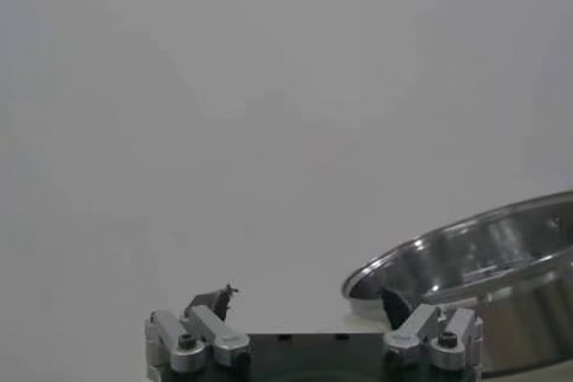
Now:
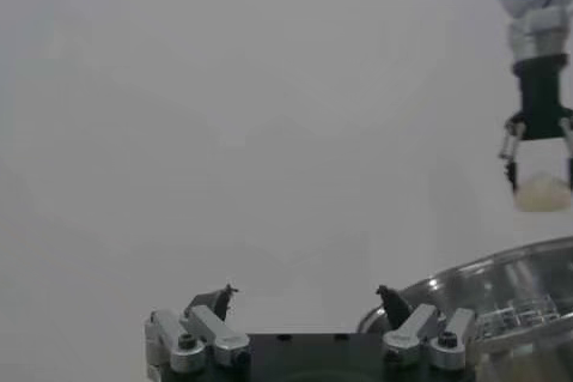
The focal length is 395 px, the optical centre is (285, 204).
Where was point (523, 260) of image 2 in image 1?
[506, 219]
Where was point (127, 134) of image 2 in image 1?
[109, 104]
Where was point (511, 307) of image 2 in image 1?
[493, 265]
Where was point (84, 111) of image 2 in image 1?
[63, 81]
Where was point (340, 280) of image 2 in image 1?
[327, 248]
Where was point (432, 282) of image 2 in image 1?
[417, 242]
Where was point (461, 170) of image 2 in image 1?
[446, 138]
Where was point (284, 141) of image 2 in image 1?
[269, 110]
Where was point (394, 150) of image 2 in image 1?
[380, 118]
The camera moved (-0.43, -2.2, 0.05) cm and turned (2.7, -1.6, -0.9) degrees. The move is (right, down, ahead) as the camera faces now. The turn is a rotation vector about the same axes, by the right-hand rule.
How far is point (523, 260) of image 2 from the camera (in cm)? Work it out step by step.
Match in image 1: (506, 219)
Lens distortion: small
With the camera's turn undone = (506, 219) rotated by (-2.7, 1.6, 0.9) degrees = (521, 242)
Disparity in y = 242 - 260 = -18 px
Pixels from centre = 242 - 204 = 38 px
Depth = (focal length · move down - pixels from centre · move ahead) / disparity = (395 · (-2.2) - 38 · 0.05) / (-18) = (-869 - 1.9) / (-18) = -870.9 / (-18) = 48.4 cm
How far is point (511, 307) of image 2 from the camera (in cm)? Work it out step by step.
Match in image 1: (493, 265)
Lens distortion: small
With the camera's turn undone = (493, 265) rotated by (-2.7, 1.6, 0.9) degrees = (508, 289)
Disparity in y = 289 - 307 = -18 px
Pixels from centre = 289 - 204 = 85 px
Depth = (focal length · move down - pixels from centre · move ahead) / disparity = (395 · (-2.2) - 85 · 0.05) / (-18) = (-869 - 4.25) / (-18) = -873.25 / (-18) = 48.5 cm
